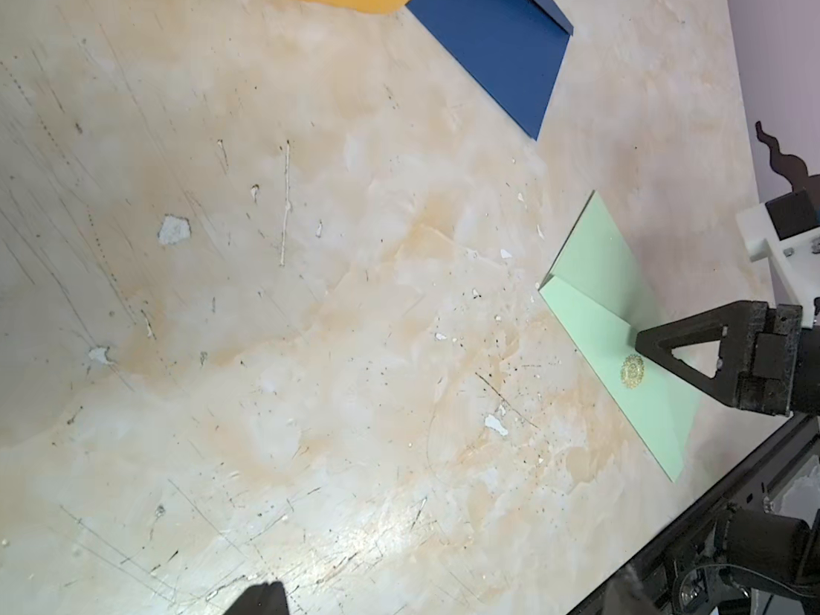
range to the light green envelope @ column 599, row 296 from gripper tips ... 33.8 cm
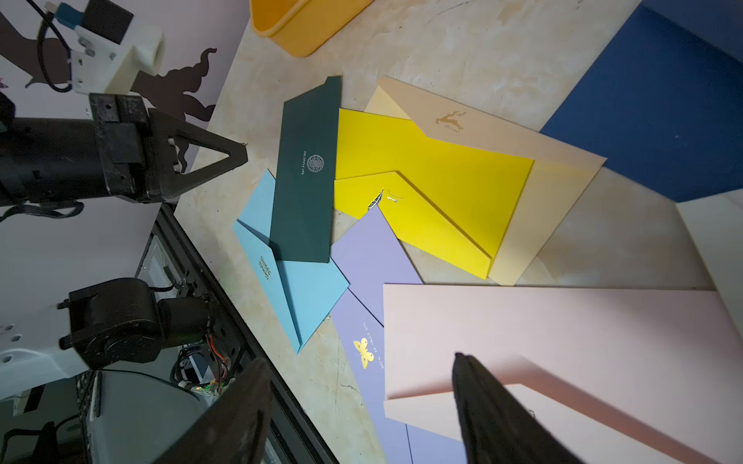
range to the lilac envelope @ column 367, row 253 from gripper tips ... 18.2 cm
